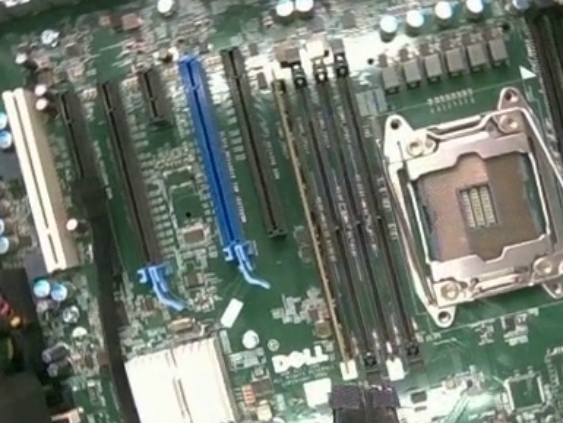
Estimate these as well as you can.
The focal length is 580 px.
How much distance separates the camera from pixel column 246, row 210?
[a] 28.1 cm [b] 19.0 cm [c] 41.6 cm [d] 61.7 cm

a

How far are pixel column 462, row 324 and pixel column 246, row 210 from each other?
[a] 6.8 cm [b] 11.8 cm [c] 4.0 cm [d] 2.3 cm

b

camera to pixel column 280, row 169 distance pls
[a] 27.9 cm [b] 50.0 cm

a

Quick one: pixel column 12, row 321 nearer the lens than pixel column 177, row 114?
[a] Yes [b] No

a

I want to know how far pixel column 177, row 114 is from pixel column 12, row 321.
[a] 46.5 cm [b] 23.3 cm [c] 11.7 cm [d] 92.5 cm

c

